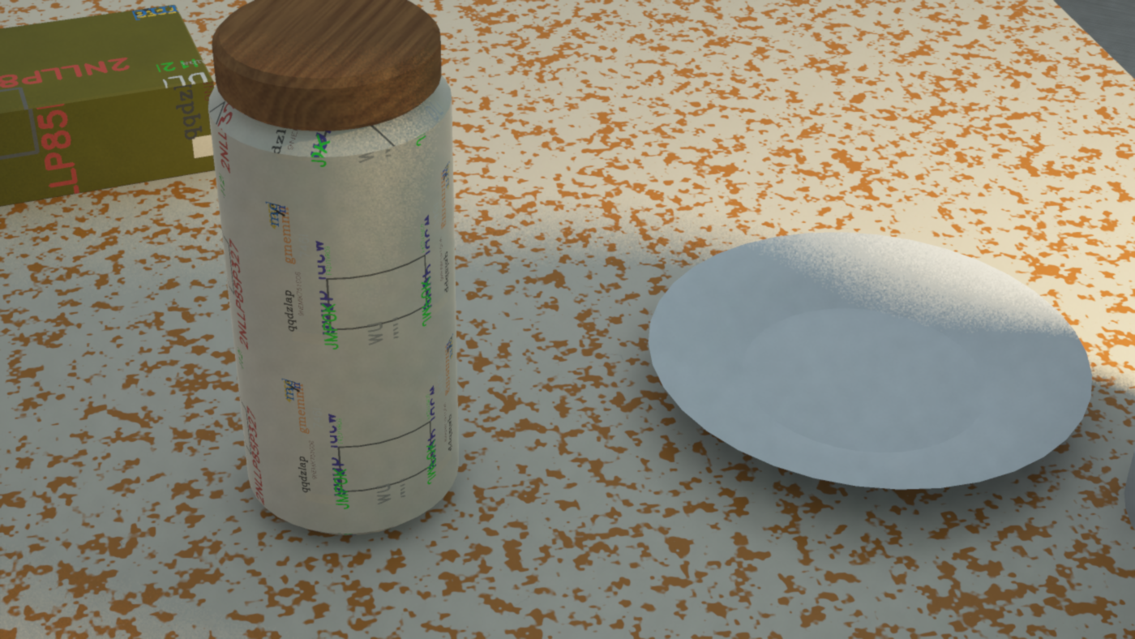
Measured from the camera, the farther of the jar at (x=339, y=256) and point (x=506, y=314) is point (x=506, y=314).
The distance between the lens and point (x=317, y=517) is 51.8cm.
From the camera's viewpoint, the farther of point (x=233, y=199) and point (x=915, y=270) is point (x=915, y=270).
